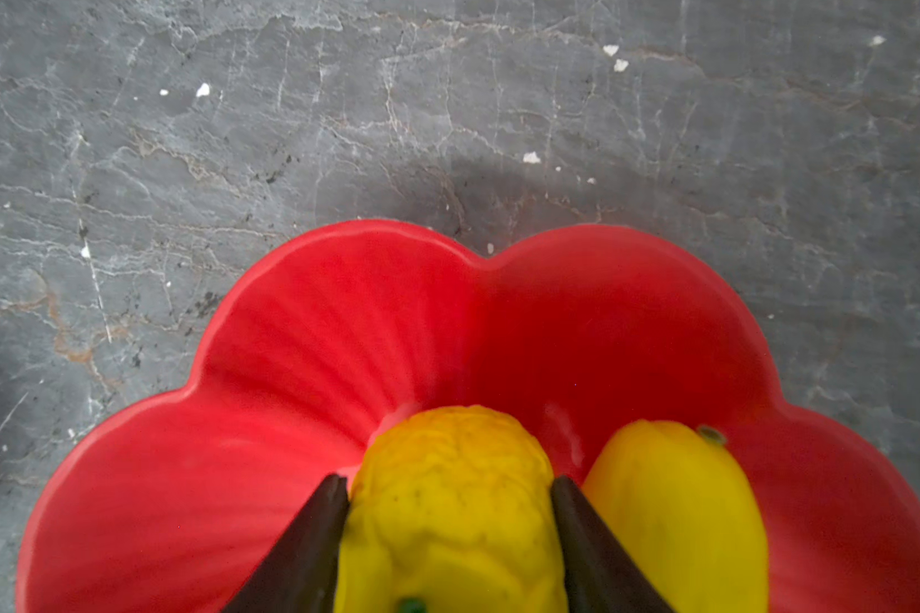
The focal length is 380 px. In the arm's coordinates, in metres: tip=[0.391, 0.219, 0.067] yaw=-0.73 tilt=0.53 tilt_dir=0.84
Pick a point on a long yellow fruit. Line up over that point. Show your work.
Long yellow fruit: pixel (450, 542)
Where the gripper would land: (453, 489)
Gap right in the picture: about -0.001 m
Gap up in the picture: about 0.001 m
Picture right, in the arm's axes = (cos(yaw), sin(yaw)) = (cos(-0.73), sin(-0.73)) = (0.745, -0.667)
Picture up, in the arm's axes = (-sin(yaw), cos(yaw)) = (0.667, 0.745)
Move = gap right * picture right + gap up * picture up = -0.001 * (0.745, -0.667) + 0.001 * (0.667, 0.745) = (0.000, 0.001) m
New position = tip + move = (0.391, 0.219) + (0.000, 0.001) = (0.391, 0.220) m
Distance to move = sqrt(0.000^2 + 0.001^2) = 0.001 m
Lined up to begin with (within 0.02 m)? 0.001 < 0.02, so yes
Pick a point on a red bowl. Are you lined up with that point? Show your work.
Red bowl: pixel (590, 331)
Where the gripper would land: (453, 489)
Gap right in the picture: about 0.045 m
Gap up in the picture: about 0.035 m
Picture right, in the arm's axes = (cos(yaw), sin(yaw)) = (cos(-0.73), sin(-0.73)) = (0.745, -0.667)
Picture up, in the arm's axes = (-sin(yaw), cos(yaw)) = (0.667, 0.745)
Move = gap right * picture right + gap up * picture up = 0.045 * (0.745, -0.667) + 0.035 * (0.667, 0.745) = (0.057, -0.004) m
New position = tip + move = (0.391, 0.219) + (0.057, -0.004) = (0.448, 0.215) m
Distance to move = sqrt(0.057^2 + (-0.004)^2) = 0.057 m
Lined up (within 0.02 m)? 0.057 >= 0.02, so no
